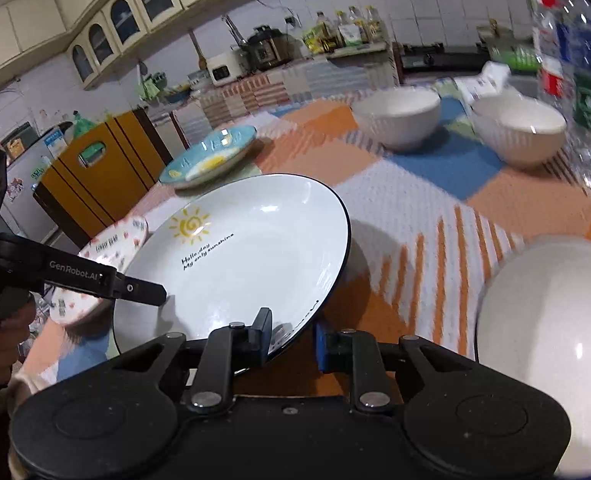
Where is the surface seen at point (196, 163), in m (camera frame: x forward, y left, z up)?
(0.544, 0.200, 0.158)

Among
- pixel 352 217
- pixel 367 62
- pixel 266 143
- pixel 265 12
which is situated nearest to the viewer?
pixel 352 217

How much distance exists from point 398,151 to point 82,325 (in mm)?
469

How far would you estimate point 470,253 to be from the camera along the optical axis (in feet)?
0.626

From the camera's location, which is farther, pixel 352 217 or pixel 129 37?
pixel 129 37

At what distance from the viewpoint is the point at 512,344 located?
0.358 feet

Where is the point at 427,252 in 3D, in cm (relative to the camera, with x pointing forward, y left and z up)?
(20.8, -10.4, -0.9)

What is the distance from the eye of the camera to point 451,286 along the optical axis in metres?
0.177

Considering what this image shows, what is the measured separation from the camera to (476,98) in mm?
285

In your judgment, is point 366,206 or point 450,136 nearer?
point 366,206

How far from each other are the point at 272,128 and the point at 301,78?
2.935 ft

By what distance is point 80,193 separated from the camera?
58.0 centimetres

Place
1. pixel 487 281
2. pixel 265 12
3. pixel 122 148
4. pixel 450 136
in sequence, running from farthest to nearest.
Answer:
pixel 265 12
pixel 122 148
pixel 450 136
pixel 487 281

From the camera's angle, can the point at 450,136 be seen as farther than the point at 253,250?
Yes

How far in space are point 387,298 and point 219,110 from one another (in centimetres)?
162.7

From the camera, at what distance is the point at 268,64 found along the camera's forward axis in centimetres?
144.0

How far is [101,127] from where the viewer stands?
2.058ft

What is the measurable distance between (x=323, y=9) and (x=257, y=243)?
5.662 feet

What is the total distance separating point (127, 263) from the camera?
345 mm

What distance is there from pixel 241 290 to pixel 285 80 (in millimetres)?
1377

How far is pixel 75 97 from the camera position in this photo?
170.9cm

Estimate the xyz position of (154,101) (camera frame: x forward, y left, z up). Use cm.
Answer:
(202.0, 118.6, 119.8)

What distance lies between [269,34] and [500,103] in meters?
1.532
